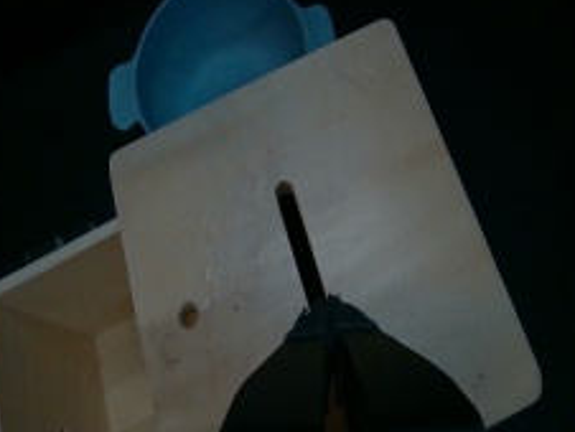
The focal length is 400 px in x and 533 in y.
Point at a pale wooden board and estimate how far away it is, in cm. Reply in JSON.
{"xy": [395, 229], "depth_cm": 17.0}
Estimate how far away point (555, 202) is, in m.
0.274
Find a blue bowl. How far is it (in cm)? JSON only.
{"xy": [220, 31], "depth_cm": 30.1}
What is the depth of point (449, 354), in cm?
15.8
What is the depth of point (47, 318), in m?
0.228
